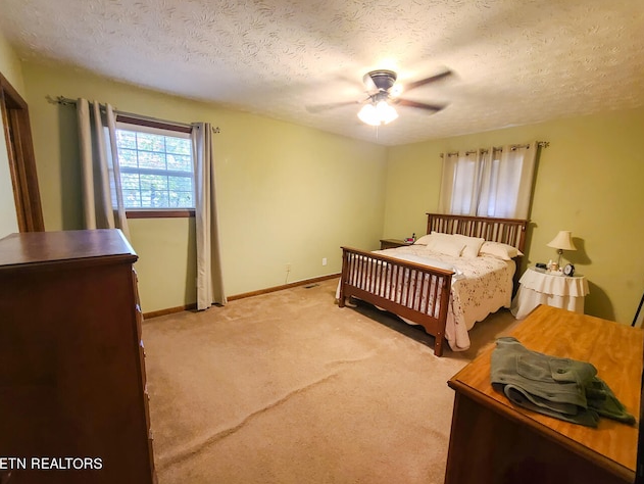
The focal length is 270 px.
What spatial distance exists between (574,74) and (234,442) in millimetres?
3398

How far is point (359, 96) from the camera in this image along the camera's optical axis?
2.65 metres

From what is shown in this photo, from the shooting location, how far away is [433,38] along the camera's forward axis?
5.44 feet

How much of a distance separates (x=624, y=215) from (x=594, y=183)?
436mm

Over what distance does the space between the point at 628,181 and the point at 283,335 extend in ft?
12.8

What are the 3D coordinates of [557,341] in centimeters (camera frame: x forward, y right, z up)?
(121, 104, -44)

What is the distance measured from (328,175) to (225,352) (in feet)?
9.55

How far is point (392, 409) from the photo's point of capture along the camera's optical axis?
70.2 inches

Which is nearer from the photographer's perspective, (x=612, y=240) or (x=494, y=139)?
(x=612, y=240)

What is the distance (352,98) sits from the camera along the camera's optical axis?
272 centimetres

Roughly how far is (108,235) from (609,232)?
443 cm

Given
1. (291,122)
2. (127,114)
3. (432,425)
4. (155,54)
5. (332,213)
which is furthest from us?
(332,213)

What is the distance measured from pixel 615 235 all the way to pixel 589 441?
3.39 metres

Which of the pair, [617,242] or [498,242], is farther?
[498,242]

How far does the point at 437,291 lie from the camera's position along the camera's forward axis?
2.47m

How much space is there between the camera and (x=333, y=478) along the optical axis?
134 centimetres

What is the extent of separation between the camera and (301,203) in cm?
404

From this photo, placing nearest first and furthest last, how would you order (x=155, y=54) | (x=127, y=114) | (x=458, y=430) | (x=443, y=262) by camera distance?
(x=458, y=430), (x=155, y=54), (x=127, y=114), (x=443, y=262)

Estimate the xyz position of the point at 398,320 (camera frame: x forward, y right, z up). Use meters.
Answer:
(3.12, 0.87, -0.88)

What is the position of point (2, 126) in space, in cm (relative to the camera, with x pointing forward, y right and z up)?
(163, -190, 69)

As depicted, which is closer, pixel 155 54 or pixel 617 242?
pixel 155 54

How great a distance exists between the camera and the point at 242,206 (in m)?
3.46

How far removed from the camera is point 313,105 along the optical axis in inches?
118
